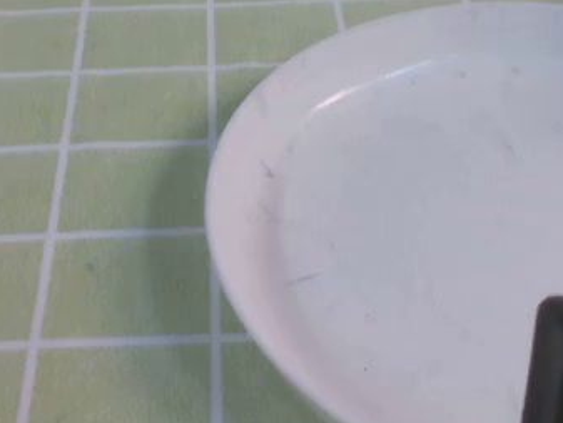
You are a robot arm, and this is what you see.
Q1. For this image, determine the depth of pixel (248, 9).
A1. 38.1 centimeters

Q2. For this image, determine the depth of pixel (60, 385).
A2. 26.0 centimeters

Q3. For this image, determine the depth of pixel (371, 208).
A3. 30.1 centimeters

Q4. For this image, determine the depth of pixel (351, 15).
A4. 37.8 centimeters

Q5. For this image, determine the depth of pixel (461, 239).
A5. 29.2 centimeters

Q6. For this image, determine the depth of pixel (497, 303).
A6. 27.5 centimeters

